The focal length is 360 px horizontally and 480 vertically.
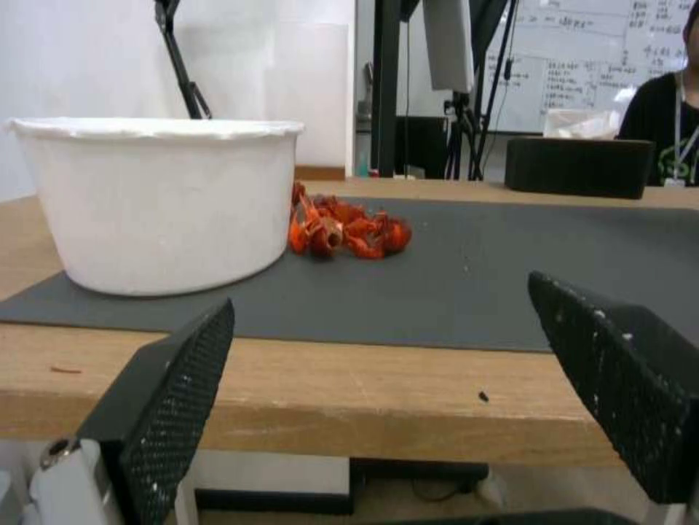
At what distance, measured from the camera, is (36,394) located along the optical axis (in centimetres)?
17.3

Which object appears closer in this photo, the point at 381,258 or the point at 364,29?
the point at 381,258

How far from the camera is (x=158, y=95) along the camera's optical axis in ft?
2.452

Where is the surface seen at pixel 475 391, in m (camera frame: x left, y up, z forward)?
(-0.064, -0.048, 0.178)

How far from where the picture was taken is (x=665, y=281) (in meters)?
0.296

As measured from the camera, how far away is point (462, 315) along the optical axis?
0.242 meters

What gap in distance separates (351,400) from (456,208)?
410 mm

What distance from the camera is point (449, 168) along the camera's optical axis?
7.897ft

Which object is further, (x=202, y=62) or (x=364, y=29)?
(x=364, y=29)

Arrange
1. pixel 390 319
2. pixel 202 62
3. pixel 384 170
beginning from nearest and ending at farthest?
pixel 390 319 < pixel 202 62 < pixel 384 170

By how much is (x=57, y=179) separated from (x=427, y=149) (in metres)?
2.422

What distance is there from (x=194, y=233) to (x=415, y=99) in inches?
94.71

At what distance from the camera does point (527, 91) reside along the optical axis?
85.86 inches

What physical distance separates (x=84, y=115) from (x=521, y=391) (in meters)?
0.920

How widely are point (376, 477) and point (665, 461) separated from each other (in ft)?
3.915

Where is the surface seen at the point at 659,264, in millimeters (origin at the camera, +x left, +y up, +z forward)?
(-294, 1, 332)

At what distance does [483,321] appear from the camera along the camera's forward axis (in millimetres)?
237

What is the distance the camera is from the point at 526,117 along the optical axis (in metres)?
2.215

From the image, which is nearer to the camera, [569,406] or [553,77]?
[569,406]

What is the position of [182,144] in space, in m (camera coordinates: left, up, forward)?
(0.103, 0.056, 0.219)

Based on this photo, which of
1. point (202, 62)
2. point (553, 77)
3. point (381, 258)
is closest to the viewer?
point (381, 258)

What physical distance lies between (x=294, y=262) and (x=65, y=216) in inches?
6.49

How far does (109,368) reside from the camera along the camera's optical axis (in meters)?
0.188
